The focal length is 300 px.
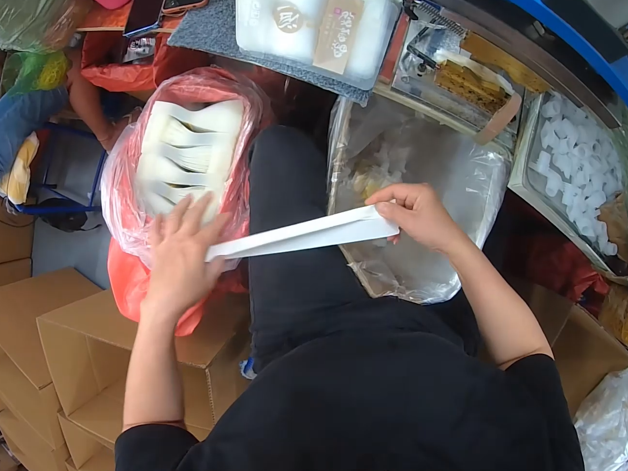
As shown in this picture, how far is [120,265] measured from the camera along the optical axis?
466 mm

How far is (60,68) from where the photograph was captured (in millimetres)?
408

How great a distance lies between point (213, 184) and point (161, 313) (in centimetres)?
25.8

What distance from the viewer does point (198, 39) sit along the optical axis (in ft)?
1.072

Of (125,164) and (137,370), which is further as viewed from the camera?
(125,164)

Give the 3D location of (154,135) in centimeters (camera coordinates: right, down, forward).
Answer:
(-28.0, -17.8, 45.3)

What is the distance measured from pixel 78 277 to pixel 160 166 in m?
1.133

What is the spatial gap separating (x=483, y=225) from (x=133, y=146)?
0.621 m

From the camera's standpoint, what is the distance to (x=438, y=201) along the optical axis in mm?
337

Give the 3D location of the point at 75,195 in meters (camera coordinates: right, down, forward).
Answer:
(-1.113, -0.185, 1.065)

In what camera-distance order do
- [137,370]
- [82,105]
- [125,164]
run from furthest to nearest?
[82,105], [125,164], [137,370]

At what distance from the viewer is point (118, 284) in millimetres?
465

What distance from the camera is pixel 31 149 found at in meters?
0.574

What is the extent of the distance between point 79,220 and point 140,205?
87.4 centimetres

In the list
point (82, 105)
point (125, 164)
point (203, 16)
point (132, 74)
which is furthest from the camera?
point (82, 105)

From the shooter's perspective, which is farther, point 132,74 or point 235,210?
point 132,74

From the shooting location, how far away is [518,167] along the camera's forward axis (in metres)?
0.305

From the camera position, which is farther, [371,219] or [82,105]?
[82,105]

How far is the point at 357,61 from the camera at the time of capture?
308 mm

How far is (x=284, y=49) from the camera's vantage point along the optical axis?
0.318m

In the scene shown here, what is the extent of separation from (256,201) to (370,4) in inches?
12.22

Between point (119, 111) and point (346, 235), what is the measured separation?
48.03 inches

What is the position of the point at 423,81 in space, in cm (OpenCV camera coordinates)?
(14.6, -19.1, 32.5)
